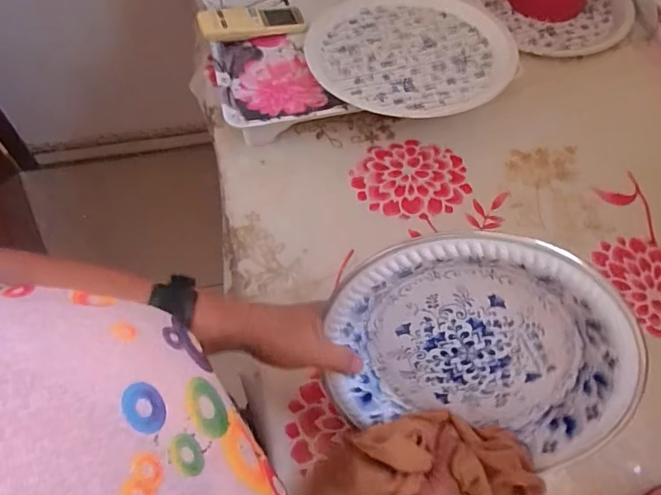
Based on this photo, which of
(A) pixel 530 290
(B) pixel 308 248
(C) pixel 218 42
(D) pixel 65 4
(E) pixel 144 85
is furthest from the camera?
(E) pixel 144 85

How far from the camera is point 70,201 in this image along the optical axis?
1.795 meters

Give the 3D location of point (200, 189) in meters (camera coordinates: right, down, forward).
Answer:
(-0.467, -0.207, 1.861)

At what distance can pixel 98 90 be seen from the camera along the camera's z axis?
1.668 m

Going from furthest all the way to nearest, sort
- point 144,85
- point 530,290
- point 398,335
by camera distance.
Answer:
point 144,85 > point 398,335 > point 530,290

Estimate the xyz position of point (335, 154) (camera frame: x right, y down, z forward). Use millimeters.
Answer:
(7, -129, 717)

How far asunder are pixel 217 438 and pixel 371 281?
0.533ft

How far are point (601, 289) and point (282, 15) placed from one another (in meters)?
0.620

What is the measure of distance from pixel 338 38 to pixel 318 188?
252 mm

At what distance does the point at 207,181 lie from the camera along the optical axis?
1.851 metres

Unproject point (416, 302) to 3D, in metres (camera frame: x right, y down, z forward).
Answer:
(0.071, 0.045, 0.424)

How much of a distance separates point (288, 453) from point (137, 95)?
1470 millimetres

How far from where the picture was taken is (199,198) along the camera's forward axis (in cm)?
187.5

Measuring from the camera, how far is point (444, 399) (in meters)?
0.469

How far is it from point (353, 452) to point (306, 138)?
440 millimetres

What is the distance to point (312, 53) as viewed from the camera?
750 mm

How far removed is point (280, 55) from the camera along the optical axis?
0.762 m

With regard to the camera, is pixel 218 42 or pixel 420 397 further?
pixel 218 42

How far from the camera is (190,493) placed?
25.5 cm

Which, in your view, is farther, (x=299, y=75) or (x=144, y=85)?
(x=144, y=85)

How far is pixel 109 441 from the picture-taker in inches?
9.47

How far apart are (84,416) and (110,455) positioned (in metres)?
0.021
